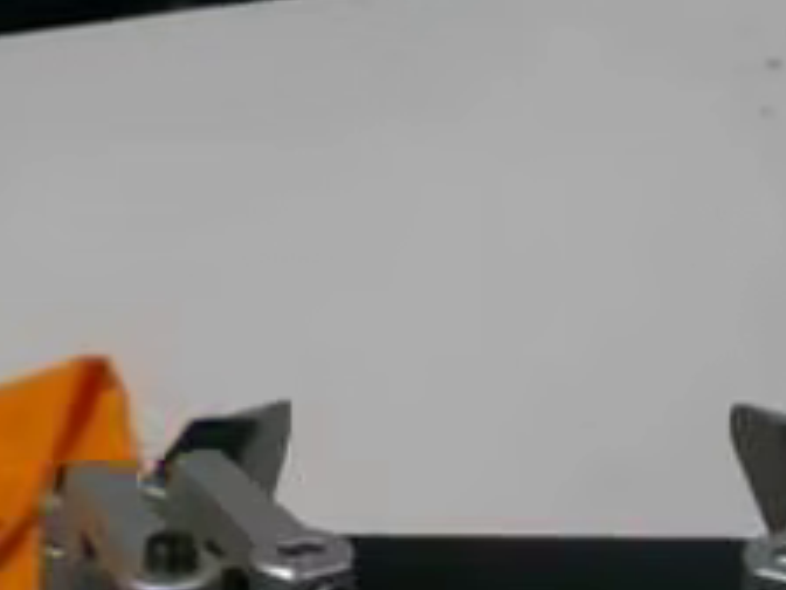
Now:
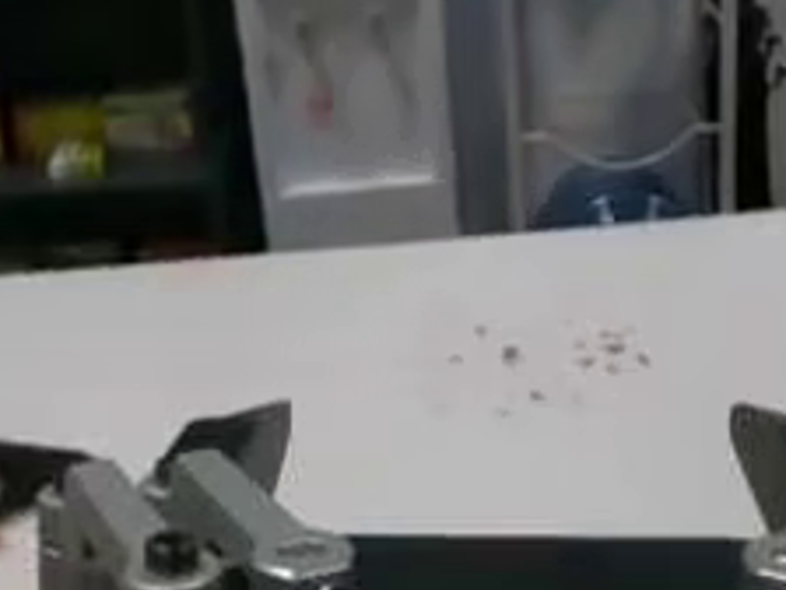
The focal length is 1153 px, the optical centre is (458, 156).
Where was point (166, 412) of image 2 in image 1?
[456, 127]
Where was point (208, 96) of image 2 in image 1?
out of view
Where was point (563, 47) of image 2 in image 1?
out of view
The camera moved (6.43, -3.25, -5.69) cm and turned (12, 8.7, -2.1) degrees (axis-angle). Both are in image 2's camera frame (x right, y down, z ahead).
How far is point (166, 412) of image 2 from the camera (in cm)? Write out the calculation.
In image 1: (456, 127)
Lens distortion: small
With the camera's turn undone = (456, 127) rotated by (-12, -8.7, 2.1) degrees = (274, 369)
Parallax in x = 274 - 166 = 108 px
Pixels from centre = 274 - 458 = -184 px
Depth = (focal length * move right - pixels from centre * move ahead) / parallax = (1153 * 6.43 - (-184) * (-5.69)) / 108 = (7413.79 - 1046.96) / 108 = 6366.83 / 108 = 59.0 cm
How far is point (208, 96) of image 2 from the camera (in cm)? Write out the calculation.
In image 1: out of view, so can't triangulate
Depth by eye: about 185.8 cm
